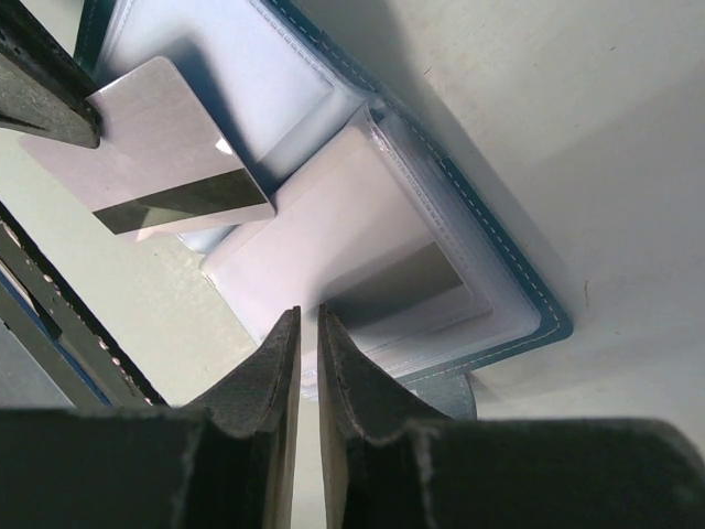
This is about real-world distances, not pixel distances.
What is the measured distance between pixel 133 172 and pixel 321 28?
76mm

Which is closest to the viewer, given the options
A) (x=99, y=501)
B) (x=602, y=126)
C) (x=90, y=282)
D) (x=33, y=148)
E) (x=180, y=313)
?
(x=99, y=501)

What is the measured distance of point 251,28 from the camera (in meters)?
0.11

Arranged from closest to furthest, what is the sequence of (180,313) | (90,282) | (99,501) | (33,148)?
(99,501) → (33,148) → (180,313) → (90,282)

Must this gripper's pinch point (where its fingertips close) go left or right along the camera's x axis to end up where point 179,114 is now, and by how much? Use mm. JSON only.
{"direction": "left", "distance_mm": 35}

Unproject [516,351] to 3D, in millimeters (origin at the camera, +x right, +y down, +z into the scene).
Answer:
(48, 25, 143)

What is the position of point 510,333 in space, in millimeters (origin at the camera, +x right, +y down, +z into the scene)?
(40, 17, 124)

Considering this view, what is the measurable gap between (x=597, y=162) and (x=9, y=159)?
0.27 meters

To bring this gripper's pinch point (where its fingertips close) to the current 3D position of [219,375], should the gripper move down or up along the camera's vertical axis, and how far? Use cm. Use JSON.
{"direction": "down", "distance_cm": 4.0}

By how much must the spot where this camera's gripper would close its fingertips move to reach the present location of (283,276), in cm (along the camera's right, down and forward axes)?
(-0.8, -1.3, 0.2)

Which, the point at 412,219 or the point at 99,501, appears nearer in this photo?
the point at 99,501

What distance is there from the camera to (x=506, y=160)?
0.12 meters

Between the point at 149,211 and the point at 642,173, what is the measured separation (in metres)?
0.14

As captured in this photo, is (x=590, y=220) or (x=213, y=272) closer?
(x=590, y=220)

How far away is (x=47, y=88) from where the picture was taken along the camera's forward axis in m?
0.12

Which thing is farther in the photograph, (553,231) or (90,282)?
(90,282)

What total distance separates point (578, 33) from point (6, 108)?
0.15 meters

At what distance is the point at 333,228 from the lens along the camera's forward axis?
132 mm

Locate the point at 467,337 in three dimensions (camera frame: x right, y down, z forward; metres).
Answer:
(0.030, 0.020, 0.130)

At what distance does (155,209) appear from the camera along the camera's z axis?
6.31 inches

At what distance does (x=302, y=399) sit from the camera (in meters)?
0.21

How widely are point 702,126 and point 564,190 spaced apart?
1.07 inches

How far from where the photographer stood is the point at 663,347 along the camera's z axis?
0.12m

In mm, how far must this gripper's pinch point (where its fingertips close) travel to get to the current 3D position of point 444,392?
52

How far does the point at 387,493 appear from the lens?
0.04 m

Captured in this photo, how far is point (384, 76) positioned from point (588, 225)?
2.41 inches

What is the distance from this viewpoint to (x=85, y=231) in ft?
0.77
